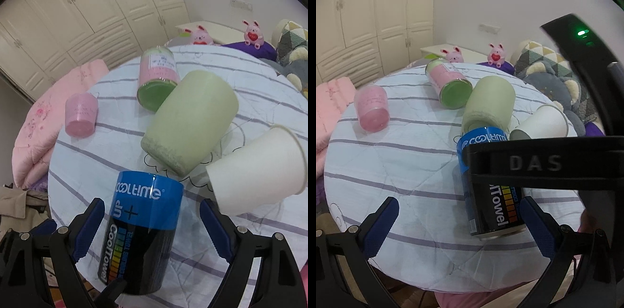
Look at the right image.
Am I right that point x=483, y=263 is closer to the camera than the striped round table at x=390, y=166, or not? yes
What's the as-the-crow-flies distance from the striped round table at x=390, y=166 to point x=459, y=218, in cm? 12 cm
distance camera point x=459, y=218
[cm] 15 cm
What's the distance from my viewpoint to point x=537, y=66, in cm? 71 cm
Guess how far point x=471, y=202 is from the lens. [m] 0.12 m
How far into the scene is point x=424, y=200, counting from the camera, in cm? 16 cm
